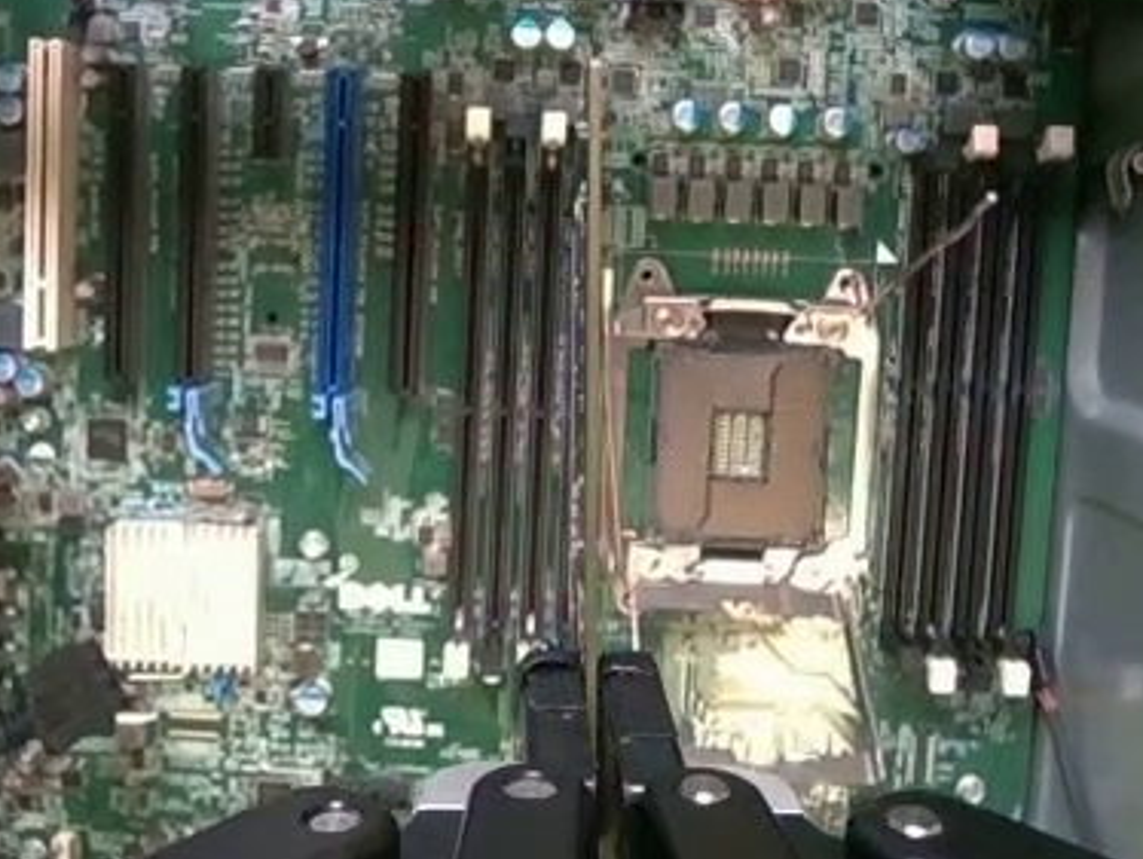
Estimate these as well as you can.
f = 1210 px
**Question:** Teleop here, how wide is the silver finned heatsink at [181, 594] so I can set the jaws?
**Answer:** 4.4 centimeters

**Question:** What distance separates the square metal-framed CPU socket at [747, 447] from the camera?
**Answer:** 34.4 centimeters

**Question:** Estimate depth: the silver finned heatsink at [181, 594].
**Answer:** 34.2 centimeters

